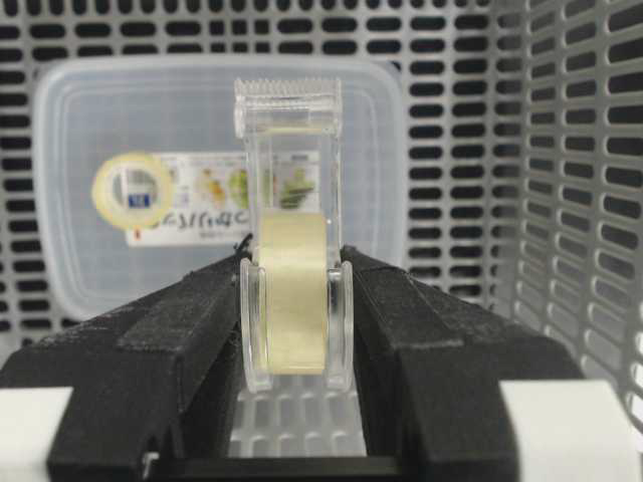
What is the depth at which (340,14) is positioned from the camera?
1.381ft

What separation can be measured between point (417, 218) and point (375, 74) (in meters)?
0.14

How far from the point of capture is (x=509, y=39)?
430mm

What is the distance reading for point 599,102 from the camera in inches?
13.73

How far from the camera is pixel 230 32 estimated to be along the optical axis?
0.42m

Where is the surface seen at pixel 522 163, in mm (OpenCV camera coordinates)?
(144, -50, 433)

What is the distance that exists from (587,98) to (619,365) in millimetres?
150

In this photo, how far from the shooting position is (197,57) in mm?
351

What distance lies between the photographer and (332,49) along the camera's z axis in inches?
17.10

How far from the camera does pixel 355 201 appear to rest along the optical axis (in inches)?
14.65

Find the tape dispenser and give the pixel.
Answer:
(292, 231)

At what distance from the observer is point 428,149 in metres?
0.45

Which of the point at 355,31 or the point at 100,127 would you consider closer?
the point at 100,127

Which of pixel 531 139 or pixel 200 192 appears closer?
pixel 200 192

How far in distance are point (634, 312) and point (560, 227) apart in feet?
0.26

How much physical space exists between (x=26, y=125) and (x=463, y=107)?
299mm

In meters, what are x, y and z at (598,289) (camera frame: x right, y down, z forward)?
(0.171, 0.031, 0.379)

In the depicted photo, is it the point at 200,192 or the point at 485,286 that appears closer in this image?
the point at 200,192
